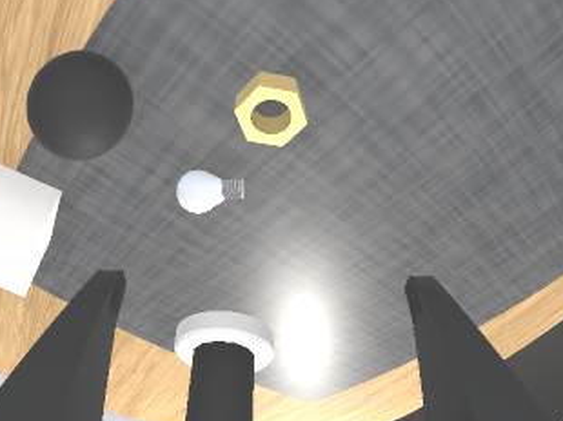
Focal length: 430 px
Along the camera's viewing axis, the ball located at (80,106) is 166 mm out.
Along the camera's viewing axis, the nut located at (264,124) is 223 mm out.
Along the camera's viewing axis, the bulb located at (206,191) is 237 mm out.
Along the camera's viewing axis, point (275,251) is 303 mm out.
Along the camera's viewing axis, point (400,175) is 258 mm out.
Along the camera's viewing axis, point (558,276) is 345 mm out.
